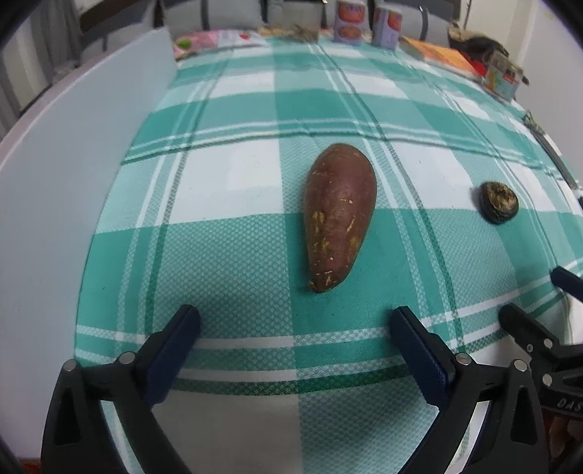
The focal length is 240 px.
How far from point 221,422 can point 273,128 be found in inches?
7.98

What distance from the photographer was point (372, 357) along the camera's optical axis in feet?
0.310

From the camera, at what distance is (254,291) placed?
11.2 cm

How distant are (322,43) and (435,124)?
0.345 meters

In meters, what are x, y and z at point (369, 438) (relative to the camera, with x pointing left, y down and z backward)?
(-0.035, 0.091, -0.073)

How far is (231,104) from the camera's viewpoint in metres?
0.209

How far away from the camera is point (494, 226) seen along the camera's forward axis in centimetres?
13.4

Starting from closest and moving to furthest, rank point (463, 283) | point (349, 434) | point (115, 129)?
point (349, 434), point (463, 283), point (115, 129)

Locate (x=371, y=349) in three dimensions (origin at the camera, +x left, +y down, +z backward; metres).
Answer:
(-0.037, 0.052, -0.096)

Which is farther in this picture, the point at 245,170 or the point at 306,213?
the point at 245,170

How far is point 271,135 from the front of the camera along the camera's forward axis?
0.177 meters

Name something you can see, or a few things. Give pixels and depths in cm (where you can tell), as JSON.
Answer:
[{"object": "pale board", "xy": [60, 173]}, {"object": "reddish-brown sweet potato", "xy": [339, 215], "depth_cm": 10.3}, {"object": "green-and-white checked cloth", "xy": [228, 257], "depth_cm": 12.2}]

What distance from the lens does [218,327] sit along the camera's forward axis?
0.102 meters

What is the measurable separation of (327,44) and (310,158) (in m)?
0.410

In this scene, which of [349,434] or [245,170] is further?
[245,170]

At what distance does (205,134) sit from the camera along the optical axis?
182mm

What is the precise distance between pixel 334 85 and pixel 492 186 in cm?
20.4

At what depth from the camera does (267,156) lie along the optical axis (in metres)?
0.162
